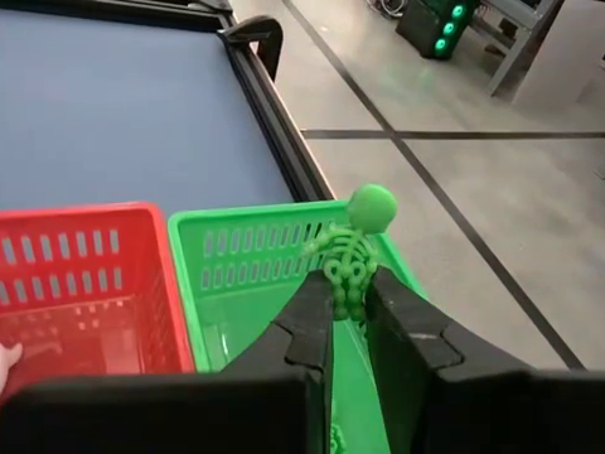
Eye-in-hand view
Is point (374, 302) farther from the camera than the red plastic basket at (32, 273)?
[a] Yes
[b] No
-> [b] No
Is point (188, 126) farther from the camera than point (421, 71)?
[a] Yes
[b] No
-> [b] No
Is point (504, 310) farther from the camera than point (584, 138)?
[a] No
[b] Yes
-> [a] No
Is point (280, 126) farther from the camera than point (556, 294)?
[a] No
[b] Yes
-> [a] No
